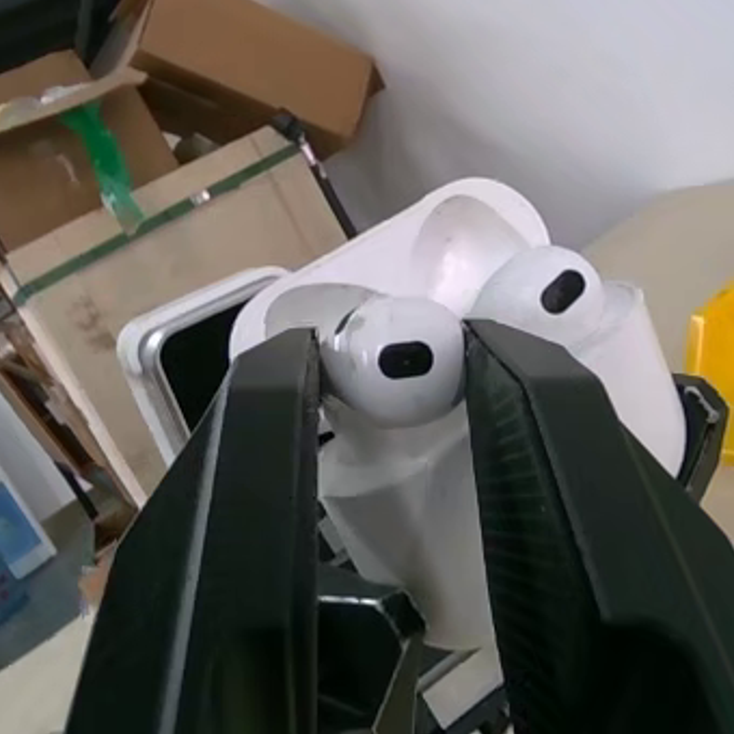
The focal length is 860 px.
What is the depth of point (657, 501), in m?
0.065
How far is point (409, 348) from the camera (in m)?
0.096
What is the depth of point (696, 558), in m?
0.062
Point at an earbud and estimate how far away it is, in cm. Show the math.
Pixel: (393, 355)
Edge pixels: (391, 298), (391, 426)
Size in the image = 426 − 298 = 128 px
Actual size ≈ 1.5 cm
Depth = focal length × actual size ÷ size in the image = 860 × 1.5 ÷ 128 = 10.1 cm
